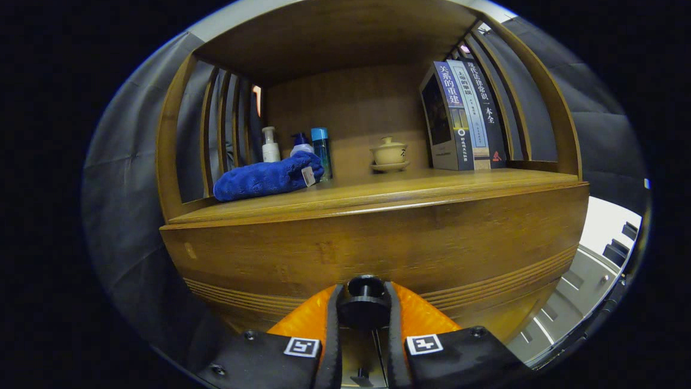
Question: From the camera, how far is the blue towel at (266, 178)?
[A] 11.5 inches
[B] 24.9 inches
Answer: [A] 11.5 inches

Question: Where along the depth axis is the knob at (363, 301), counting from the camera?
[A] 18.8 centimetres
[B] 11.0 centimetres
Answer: [B] 11.0 centimetres

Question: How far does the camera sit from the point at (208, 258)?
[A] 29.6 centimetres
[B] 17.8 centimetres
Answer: [B] 17.8 centimetres

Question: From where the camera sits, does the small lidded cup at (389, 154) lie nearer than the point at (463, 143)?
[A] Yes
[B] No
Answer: [B] No

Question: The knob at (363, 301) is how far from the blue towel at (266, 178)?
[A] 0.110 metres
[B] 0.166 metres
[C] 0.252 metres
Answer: [C] 0.252 metres

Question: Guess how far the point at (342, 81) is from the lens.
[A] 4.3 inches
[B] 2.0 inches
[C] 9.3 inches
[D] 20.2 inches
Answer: [D] 20.2 inches

